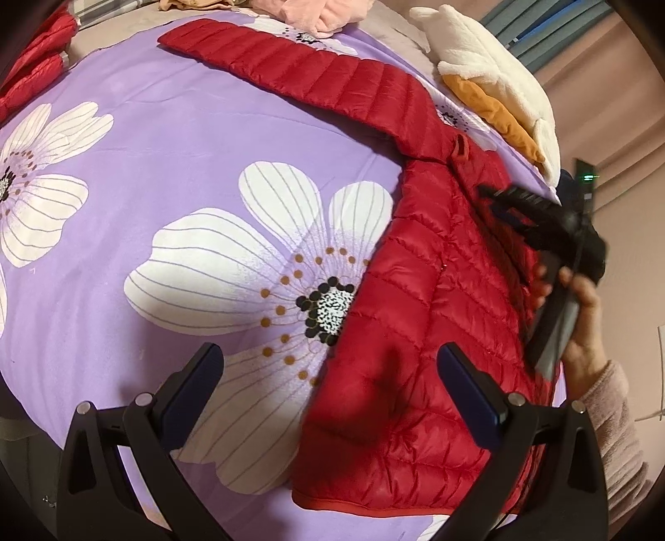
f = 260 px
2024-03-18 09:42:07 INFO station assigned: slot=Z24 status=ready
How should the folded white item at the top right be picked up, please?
Please support it from underneath and lift it gently so that it stays folded.
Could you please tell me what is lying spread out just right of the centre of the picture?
A red puffer jacket
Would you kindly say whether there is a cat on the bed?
No, there isn't.
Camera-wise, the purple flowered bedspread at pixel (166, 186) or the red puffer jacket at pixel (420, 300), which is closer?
The purple flowered bedspread
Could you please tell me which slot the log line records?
The log line records slot Z24.
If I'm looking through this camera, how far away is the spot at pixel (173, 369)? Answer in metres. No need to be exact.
0.11 meters
